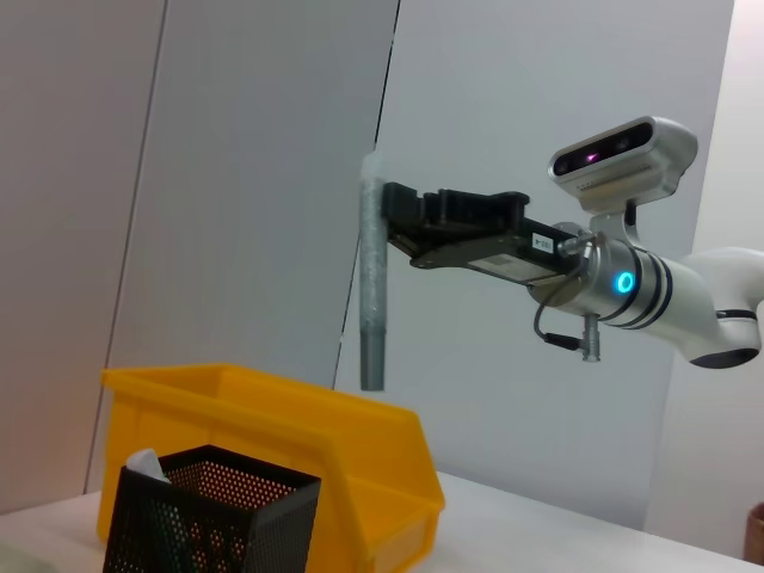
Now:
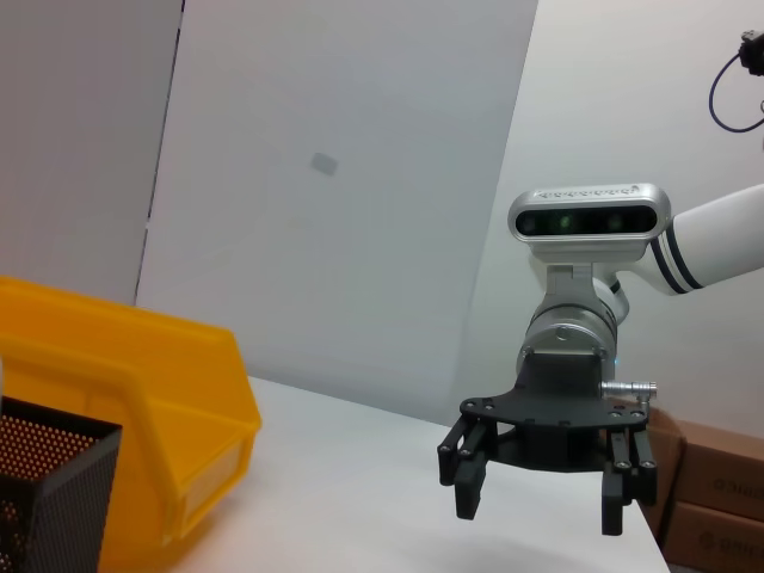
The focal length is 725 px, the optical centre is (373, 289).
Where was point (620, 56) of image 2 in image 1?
out of view
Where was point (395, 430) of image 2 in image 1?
[586, 531]
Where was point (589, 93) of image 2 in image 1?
out of view
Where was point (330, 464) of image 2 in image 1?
[516, 557]
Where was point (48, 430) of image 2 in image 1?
[261, 481]
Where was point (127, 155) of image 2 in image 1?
[329, 264]
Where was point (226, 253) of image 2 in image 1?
[414, 351]
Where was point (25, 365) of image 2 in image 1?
[244, 430]
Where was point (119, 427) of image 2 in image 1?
[318, 480]
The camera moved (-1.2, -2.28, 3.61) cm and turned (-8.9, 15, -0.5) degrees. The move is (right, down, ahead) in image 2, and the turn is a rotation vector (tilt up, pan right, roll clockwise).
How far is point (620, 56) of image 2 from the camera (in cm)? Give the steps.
Same point in image 1: out of view, so can't triangulate
Depth ≈ 202.9 cm
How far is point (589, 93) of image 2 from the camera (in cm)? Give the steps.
Same point in image 1: out of view, so can't triangulate
Depth ≈ 206.9 cm
